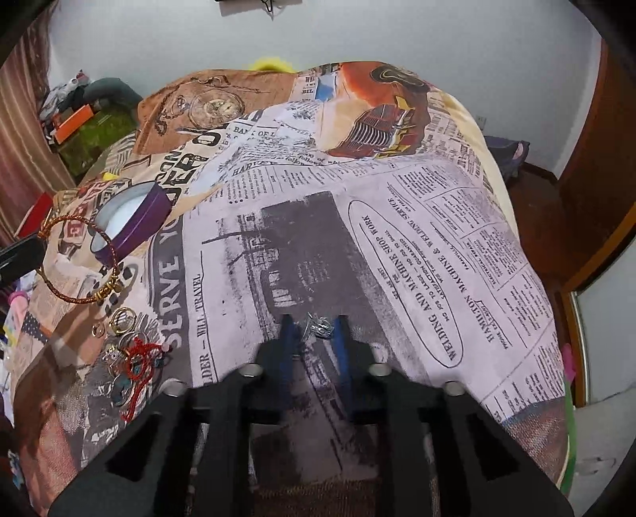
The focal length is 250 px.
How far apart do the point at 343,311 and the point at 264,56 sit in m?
1.386

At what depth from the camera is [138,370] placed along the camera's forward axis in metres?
0.097

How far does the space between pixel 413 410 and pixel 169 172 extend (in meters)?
0.339

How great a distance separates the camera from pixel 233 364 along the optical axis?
107 millimetres

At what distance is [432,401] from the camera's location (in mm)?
63

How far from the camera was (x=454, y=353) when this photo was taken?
108mm

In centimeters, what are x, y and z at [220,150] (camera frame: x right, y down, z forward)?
(-12.0, -15.0, 28.9)

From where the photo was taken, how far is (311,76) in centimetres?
54.0

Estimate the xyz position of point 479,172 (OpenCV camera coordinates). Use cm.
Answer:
(20.2, -10.8, 22.8)

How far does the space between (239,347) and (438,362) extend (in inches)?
4.01

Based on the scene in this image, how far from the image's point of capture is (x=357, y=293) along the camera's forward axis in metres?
0.137

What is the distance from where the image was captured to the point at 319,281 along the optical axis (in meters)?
0.142

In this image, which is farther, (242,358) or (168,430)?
(242,358)

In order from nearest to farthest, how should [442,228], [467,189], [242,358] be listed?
[242,358]
[442,228]
[467,189]

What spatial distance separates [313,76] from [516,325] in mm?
717

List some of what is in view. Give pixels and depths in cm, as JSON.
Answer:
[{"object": "heart-shaped purple tin", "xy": [131, 223], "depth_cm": 18.3}]

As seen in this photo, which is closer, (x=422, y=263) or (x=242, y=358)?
(x=242, y=358)

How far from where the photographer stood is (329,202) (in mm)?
177
